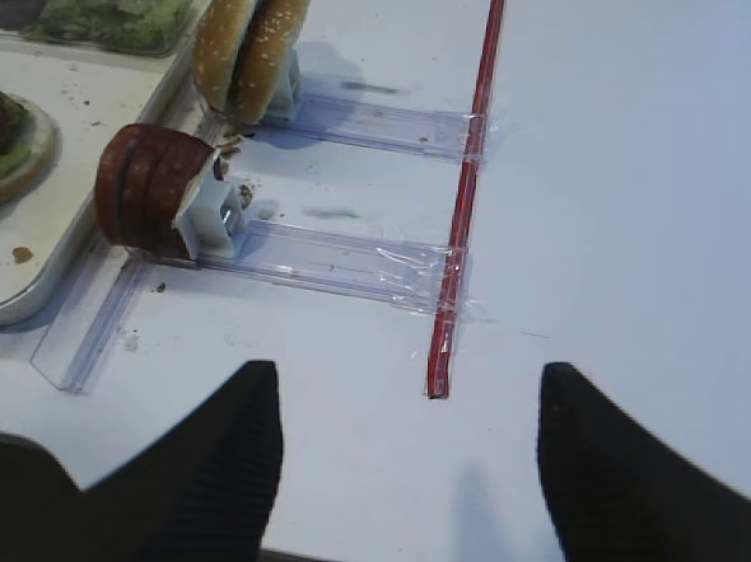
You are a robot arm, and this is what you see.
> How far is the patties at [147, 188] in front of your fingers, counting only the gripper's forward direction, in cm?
I'd say 18.2 cm.
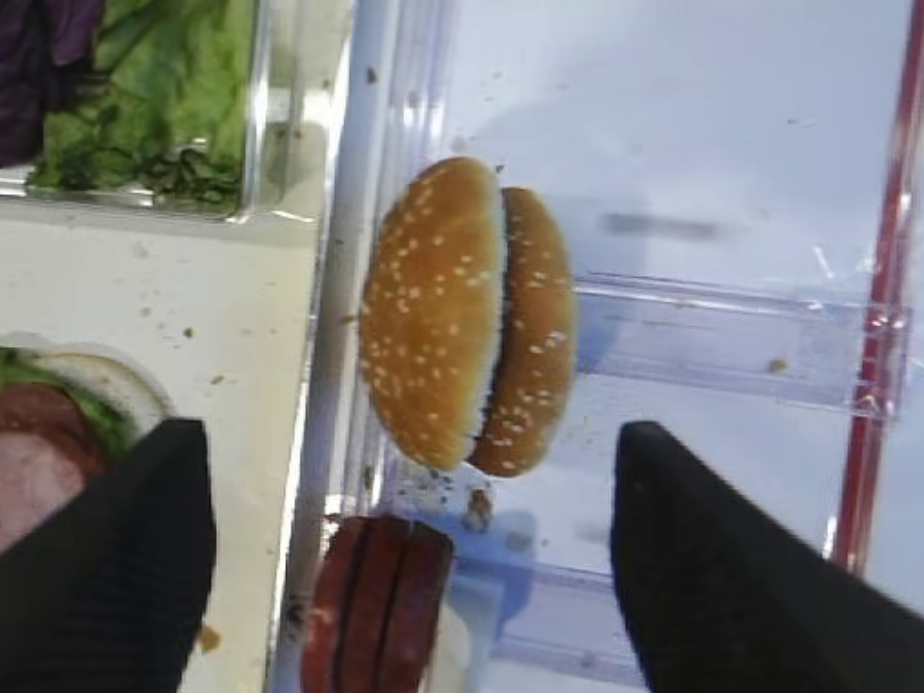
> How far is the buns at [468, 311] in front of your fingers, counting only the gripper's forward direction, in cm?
I'd say 10.8 cm.
